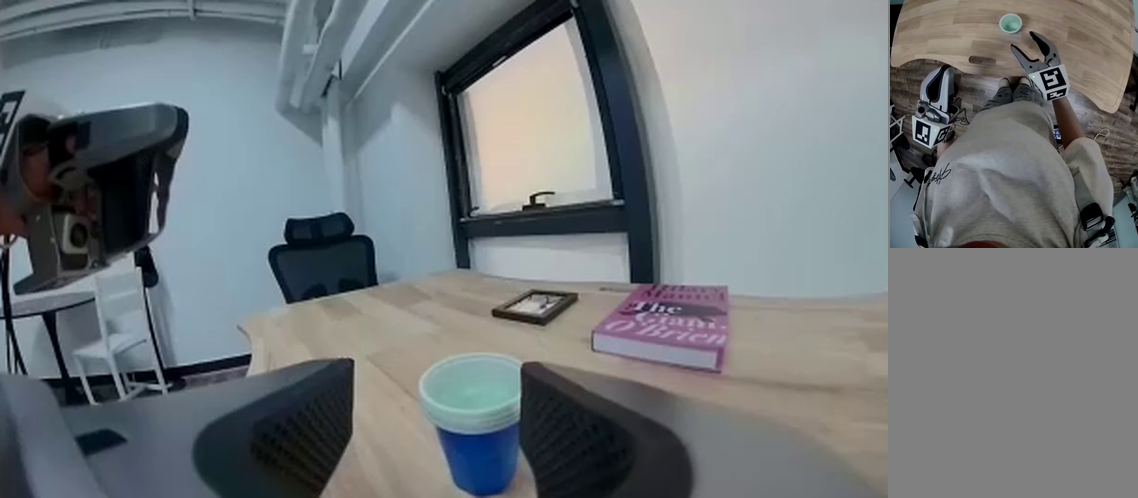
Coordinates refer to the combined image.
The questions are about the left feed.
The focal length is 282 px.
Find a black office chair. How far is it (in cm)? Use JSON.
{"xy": [326, 257], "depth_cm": 132.6}
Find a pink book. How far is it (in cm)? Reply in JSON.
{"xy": [663, 317], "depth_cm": 30.4}
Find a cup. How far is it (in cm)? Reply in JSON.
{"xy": [476, 425], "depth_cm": 13.6}
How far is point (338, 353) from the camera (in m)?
0.436
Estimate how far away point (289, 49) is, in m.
1.331
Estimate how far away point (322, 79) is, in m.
1.663
